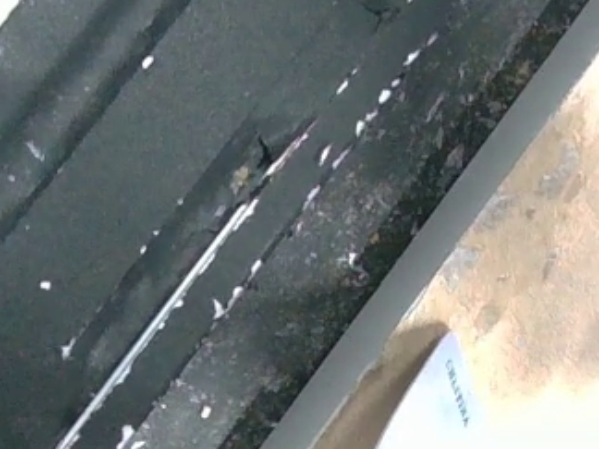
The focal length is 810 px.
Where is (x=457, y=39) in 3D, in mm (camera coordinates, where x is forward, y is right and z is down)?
(180, 35, -40)

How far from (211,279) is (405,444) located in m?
0.059

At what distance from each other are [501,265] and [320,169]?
52mm

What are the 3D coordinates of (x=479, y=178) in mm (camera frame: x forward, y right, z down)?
(182, 41, -10)

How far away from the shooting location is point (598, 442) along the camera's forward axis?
20.0 centimetres

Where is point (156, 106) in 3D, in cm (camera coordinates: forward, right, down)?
(14.3, -2.4, -2.0)

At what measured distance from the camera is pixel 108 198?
5.63 inches

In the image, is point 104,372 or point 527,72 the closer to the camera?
point 104,372

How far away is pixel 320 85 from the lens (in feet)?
0.504

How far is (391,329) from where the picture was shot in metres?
0.173

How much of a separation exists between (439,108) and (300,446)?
0.081 meters

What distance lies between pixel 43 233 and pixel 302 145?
4.9 centimetres

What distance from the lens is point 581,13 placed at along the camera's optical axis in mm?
189

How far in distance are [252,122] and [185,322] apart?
0.128 feet

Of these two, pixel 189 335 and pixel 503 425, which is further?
pixel 503 425

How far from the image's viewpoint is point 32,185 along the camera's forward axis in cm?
13.8

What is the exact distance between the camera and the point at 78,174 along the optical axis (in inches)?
5.53

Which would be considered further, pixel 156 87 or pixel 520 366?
pixel 520 366

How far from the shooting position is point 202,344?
0.171 m

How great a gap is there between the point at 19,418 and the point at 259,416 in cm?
5.3

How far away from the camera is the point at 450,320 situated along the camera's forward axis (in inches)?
6.96
